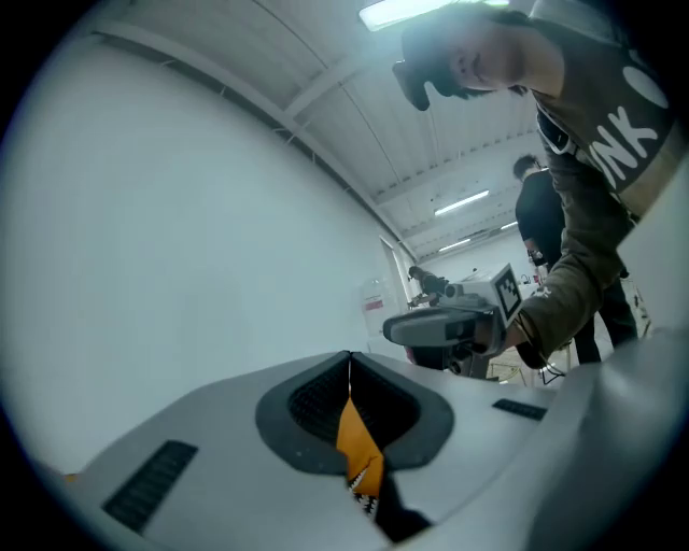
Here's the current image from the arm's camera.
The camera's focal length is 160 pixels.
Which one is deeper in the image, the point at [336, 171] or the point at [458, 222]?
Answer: The point at [458, 222] is deeper.
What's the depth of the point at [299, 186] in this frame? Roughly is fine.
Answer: The depth is 1290 millimetres.
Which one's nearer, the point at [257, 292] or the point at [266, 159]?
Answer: The point at [257, 292], it seems.
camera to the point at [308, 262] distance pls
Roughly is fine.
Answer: 1107 millimetres or so.
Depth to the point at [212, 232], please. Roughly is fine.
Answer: I'd say 614 millimetres.
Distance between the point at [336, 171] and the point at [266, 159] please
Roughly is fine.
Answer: Looks like 952 millimetres.
